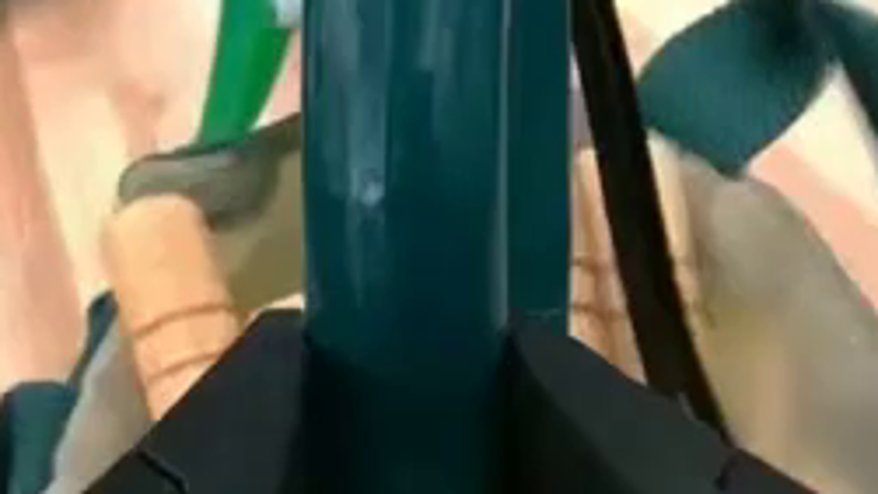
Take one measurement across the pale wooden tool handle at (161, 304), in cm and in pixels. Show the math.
Actual size ≈ 1.7 cm
Edge pixels: (119, 319), (225, 283)
Apparent size = √((225 - 119)² + (319 - 283)²) = 112 px
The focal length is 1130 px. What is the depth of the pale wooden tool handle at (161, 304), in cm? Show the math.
Distance from the camera = focal length × actual size / apparent size = 1130 × 1.7 / 112 = 17.2 cm
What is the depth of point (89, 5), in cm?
58.1
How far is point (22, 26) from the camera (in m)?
0.583
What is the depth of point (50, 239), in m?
0.442
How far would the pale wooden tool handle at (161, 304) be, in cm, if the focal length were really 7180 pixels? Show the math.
Distance from the camera = focal length × actual size / apparent size = 7180 × 1.7 / 112 = 109.0 cm
